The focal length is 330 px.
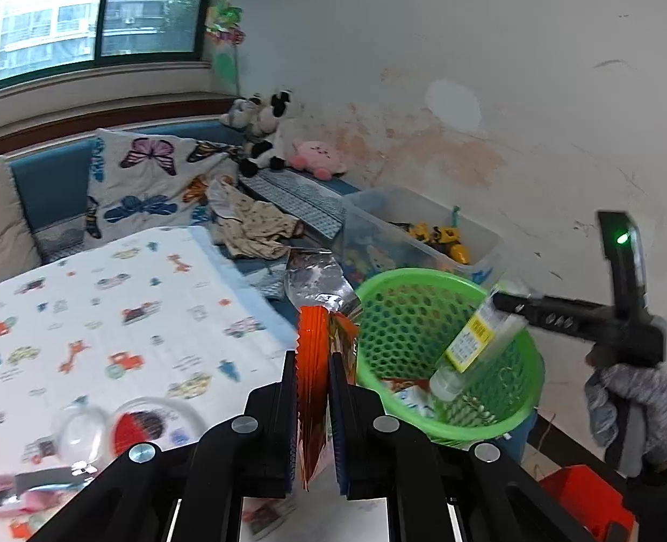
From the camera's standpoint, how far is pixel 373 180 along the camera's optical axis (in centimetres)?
120.5

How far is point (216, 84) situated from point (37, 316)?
1852mm

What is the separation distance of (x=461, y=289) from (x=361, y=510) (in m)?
0.35

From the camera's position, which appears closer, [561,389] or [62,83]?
[561,389]

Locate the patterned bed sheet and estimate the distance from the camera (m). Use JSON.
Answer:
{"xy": [69, 311], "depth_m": 0.333}

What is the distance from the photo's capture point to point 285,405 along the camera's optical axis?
8.5 cm

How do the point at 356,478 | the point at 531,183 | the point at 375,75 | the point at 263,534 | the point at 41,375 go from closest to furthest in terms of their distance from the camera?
the point at 356,478, the point at 263,534, the point at 41,375, the point at 531,183, the point at 375,75

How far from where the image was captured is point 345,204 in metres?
0.93

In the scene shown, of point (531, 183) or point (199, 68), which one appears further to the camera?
point (199, 68)

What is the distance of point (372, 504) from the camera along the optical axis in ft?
0.77

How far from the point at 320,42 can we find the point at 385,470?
1.44 meters

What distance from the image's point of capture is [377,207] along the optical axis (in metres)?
1.09

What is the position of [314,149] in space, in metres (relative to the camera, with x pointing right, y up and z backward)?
(-0.069, 0.469, -1.215)

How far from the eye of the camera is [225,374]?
32.4 centimetres

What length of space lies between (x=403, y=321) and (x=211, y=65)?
196.5cm

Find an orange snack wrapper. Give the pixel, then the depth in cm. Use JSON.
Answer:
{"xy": [312, 359], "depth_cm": 10.9}

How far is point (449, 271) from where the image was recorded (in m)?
0.77

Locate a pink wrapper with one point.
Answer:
(19, 493)

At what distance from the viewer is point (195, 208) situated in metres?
1.07

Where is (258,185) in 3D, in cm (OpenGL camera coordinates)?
(-30.0, 34.5, -128.2)
